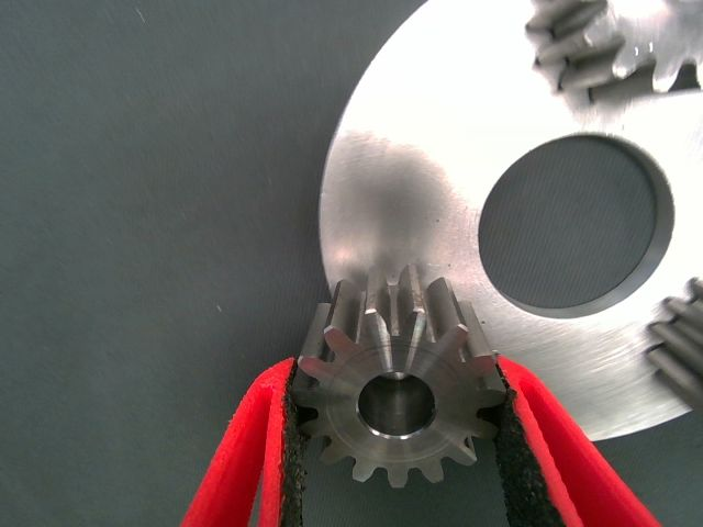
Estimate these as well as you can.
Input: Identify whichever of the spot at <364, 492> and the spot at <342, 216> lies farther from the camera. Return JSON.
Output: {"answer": "spot at <364, 492>"}
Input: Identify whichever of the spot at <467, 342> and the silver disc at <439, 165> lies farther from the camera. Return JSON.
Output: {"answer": "silver disc at <439, 165>"}
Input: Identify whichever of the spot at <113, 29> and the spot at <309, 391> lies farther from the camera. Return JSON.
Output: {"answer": "spot at <113, 29>"}
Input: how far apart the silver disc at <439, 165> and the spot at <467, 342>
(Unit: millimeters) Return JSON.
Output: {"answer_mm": 46}
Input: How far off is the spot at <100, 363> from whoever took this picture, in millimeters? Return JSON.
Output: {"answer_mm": 144}
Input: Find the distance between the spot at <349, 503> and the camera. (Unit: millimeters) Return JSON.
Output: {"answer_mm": 155}
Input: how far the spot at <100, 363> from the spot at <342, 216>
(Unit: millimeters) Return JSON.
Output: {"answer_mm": 101}
